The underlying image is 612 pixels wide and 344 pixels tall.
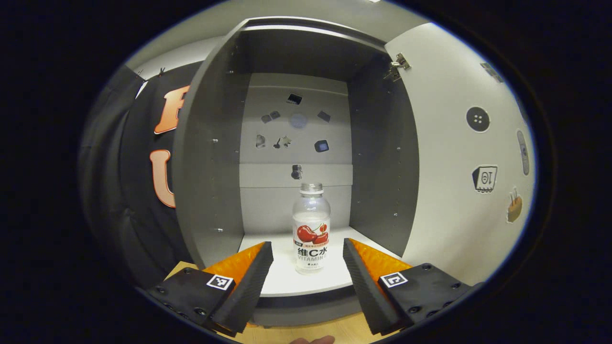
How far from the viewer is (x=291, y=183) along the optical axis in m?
0.45

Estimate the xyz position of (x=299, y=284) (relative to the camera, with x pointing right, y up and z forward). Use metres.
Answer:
(-0.017, -0.217, 0.205)

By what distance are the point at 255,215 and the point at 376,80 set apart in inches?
21.97

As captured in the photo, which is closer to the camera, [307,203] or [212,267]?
[212,267]

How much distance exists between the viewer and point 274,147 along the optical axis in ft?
1.44

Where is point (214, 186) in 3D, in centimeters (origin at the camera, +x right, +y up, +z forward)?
(-15.2, -2.2, 21.6)

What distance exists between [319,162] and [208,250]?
0.39 metres

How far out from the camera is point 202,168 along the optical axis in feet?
0.56

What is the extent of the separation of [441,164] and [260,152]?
0.43 metres

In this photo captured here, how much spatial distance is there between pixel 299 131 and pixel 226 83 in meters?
0.28

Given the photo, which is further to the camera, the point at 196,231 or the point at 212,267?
the point at 196,231

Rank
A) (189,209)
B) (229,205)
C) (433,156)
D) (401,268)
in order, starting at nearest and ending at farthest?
1. (401,268)
2. (189,209)
3. (433,156)
4. (229,205)

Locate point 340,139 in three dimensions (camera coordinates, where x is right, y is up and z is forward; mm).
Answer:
(101, 128, 481)

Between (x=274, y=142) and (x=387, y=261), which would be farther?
(x=274, y=142)

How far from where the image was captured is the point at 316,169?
46.0cm

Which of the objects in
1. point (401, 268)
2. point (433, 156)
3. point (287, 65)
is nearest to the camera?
point (401, 268)

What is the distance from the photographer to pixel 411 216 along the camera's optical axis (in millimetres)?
239

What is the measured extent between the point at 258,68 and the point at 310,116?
0.27 m

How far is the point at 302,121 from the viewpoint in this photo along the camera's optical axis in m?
0.46

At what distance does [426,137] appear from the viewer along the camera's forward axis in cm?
20.4

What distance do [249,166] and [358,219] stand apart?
0.37m

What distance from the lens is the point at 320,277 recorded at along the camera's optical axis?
226 mm

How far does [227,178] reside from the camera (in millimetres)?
297
